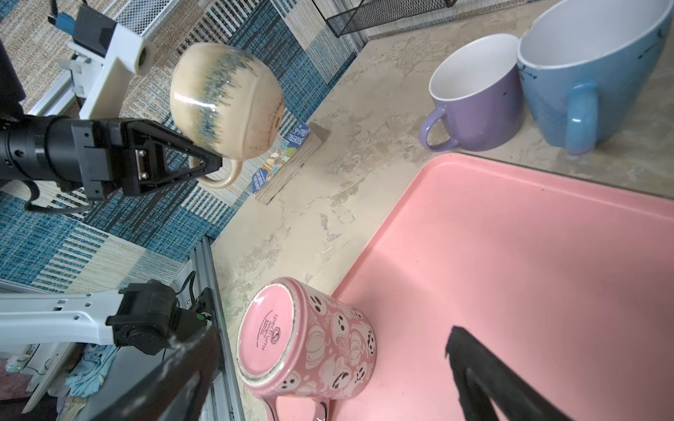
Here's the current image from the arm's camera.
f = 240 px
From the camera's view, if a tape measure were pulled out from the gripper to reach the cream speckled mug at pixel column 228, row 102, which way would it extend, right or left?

left

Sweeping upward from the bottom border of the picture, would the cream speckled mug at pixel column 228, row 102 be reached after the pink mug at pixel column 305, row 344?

yes

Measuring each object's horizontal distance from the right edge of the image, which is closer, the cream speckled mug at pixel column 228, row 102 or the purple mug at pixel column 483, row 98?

the purple mug

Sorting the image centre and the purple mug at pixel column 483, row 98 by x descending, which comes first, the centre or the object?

the object

